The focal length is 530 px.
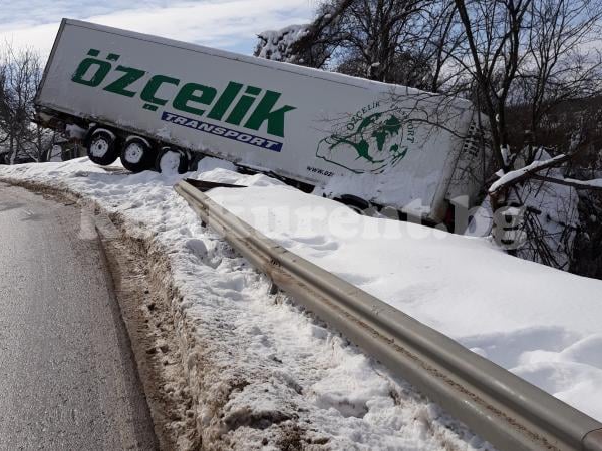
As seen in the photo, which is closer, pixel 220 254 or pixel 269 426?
pixel 269 426

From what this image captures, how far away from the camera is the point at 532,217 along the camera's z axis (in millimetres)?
8534

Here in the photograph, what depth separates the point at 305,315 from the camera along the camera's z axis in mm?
3719

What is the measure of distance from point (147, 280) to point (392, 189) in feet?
22.3

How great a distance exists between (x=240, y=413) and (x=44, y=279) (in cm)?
363

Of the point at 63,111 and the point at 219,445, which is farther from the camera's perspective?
the point at 63,111

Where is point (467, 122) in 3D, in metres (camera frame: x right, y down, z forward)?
(3.24, -2.00, 10.36)

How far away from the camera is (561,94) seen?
968cm

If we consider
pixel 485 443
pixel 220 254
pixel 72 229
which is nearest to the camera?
pixel 485 443

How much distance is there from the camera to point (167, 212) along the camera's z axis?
769 cm

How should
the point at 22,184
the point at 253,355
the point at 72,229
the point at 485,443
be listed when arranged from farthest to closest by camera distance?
the point at 22,184, the point at 72,229, the point at 253,355, the point at 485,443

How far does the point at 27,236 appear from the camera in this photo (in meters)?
7.25

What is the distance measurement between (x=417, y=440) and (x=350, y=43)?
20814 millimetres

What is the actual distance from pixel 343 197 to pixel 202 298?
7522 mm

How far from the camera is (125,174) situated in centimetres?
1343

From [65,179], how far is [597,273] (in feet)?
37.9

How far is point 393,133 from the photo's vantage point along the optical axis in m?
10.9

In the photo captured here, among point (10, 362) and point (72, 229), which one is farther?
point (72, 229)

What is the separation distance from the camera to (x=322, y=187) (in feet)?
38.4

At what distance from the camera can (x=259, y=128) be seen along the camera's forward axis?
40.1 feet

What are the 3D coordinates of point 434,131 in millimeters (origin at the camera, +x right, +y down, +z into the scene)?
(2666, -1867, 10587)

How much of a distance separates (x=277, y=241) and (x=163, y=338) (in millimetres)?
1606

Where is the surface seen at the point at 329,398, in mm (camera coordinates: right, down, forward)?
(146, 882, 2712)
